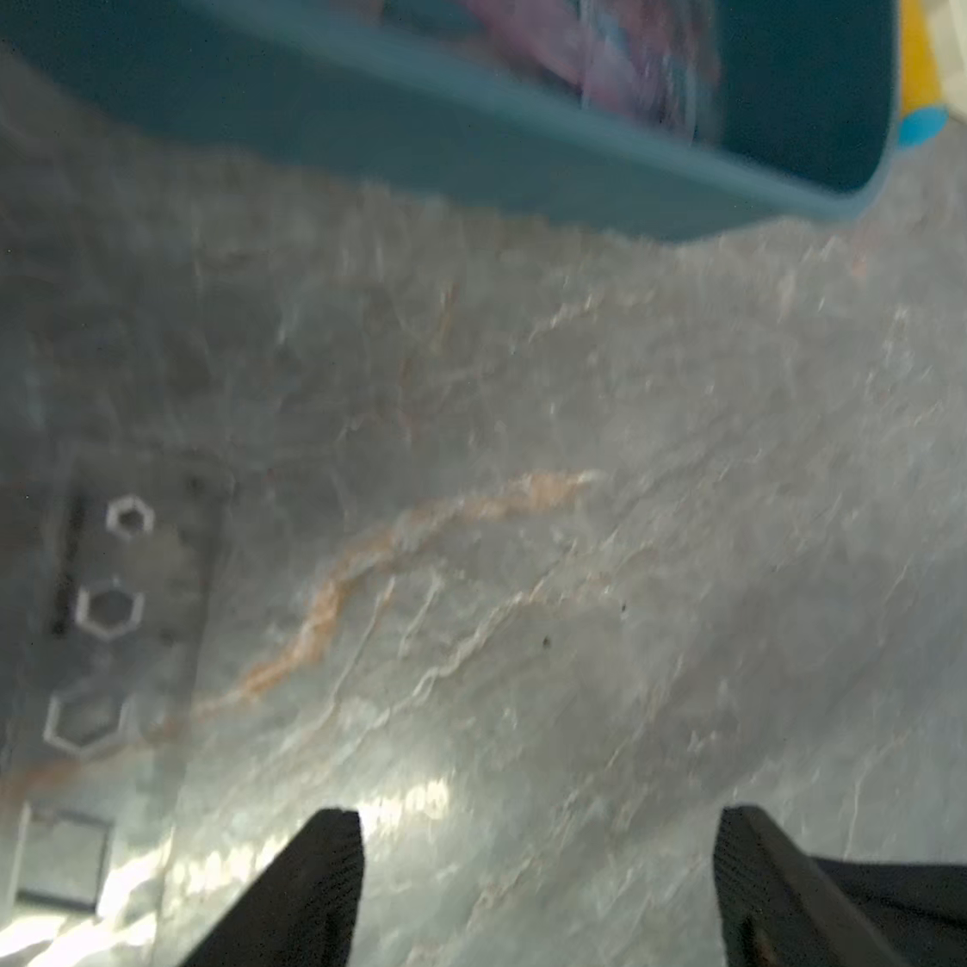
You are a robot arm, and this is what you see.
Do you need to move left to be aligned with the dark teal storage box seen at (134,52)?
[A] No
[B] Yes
[B] Yes
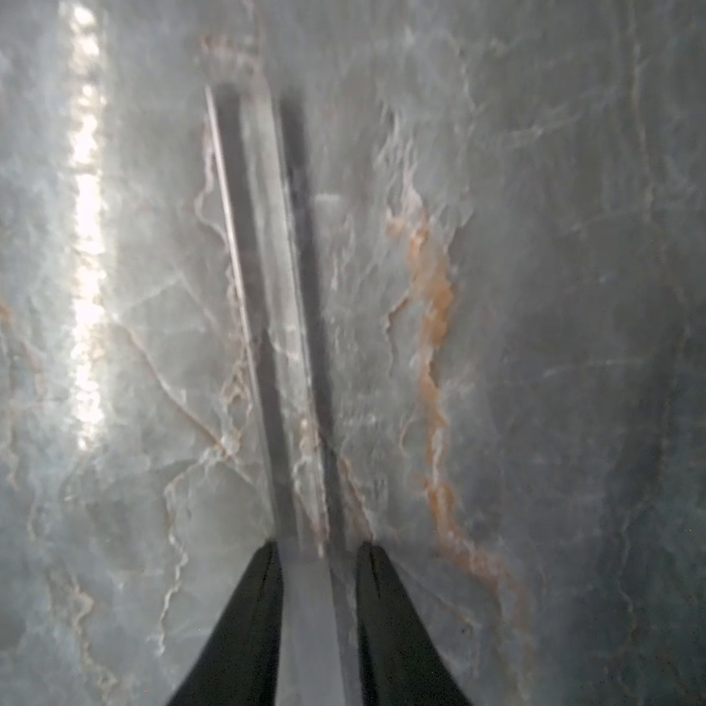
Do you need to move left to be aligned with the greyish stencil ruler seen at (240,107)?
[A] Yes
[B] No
[A] Yes
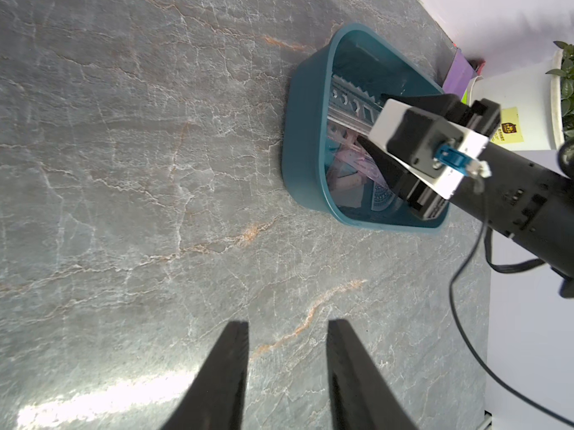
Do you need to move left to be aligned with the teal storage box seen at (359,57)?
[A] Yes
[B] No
[B] No
